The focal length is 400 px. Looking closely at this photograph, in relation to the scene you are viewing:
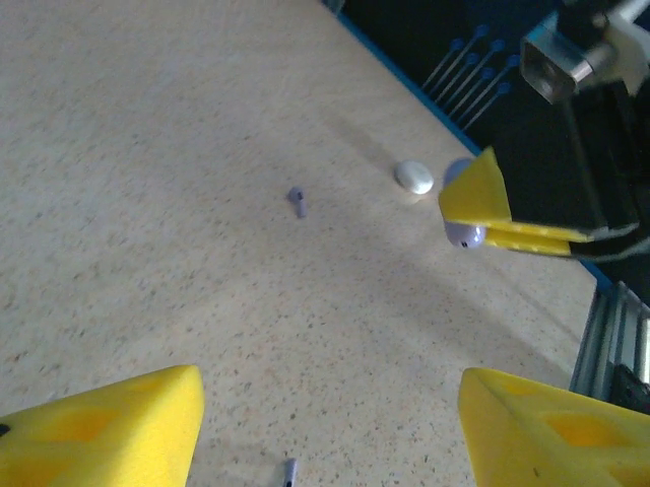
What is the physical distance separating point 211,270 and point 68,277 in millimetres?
92

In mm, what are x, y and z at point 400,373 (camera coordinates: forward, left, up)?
(327, -63, -109)

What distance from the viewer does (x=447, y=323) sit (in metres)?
0.391

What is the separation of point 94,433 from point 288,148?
15.27 inches

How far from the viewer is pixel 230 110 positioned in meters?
0.419

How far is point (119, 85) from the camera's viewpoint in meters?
0.362

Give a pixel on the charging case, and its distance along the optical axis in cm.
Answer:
(465, 235), 20.5 cm

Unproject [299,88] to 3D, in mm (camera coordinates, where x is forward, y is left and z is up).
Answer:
(512, 33, 200)

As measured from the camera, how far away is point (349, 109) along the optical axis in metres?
0.547

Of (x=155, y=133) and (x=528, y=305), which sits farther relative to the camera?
(x=528, y=305)

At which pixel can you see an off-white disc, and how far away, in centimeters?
[413, 177], 48.9 centimeters

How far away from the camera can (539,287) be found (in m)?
0.516

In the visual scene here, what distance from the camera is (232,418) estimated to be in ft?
0.806

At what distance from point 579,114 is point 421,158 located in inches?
15.79

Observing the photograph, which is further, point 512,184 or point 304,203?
point 304,203

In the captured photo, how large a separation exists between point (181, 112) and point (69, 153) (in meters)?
0.117

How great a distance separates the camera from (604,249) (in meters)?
0.205

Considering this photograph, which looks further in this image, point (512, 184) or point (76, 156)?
point (76, 156)

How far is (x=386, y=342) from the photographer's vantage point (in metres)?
0.340
